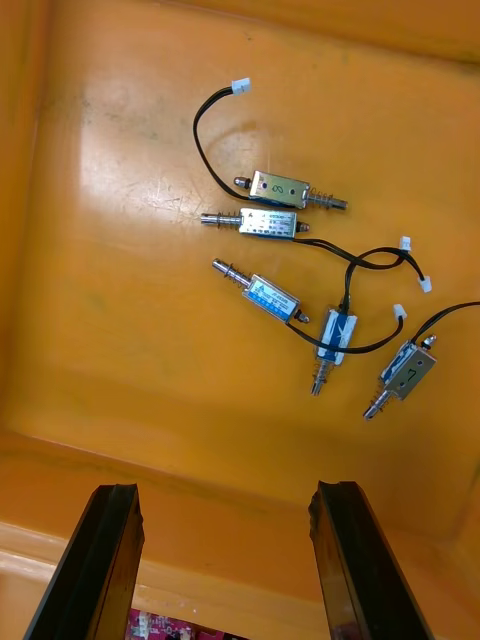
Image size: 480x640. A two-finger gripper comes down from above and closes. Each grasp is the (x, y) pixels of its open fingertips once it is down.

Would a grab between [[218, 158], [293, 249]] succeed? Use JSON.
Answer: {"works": false, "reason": "finger_hits_object"}

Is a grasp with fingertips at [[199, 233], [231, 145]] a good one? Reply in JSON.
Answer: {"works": false, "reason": "off_balance"}

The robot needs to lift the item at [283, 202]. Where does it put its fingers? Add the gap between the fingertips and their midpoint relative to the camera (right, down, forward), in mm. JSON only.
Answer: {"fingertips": [[311, 269], [342, 179]], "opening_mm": 51, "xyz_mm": [52, -47, 215]}

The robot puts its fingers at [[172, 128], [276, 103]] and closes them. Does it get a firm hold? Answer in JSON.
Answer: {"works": true}

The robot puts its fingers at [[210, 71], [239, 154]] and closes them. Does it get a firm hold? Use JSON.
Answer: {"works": true}

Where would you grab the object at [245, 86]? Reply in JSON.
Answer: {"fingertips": [[213, 88], [227, 141]]}

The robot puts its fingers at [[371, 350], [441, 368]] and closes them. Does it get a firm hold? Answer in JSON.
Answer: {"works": true}

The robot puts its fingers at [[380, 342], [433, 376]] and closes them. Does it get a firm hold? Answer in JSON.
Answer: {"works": true}

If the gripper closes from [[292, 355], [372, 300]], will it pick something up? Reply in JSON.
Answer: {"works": true}

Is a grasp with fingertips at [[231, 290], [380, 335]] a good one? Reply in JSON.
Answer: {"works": true}

